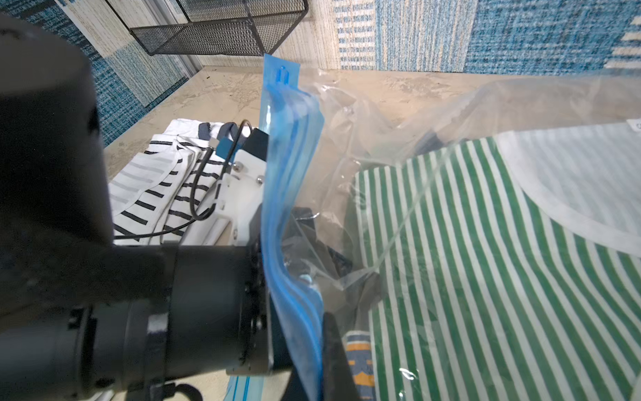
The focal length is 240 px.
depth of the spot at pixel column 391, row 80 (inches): 14.3
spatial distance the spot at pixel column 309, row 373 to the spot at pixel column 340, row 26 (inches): 17.5
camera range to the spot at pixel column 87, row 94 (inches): 2.2
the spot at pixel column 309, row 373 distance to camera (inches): 2.6
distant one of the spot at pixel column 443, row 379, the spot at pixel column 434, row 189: spot at pixel column 434, row 189
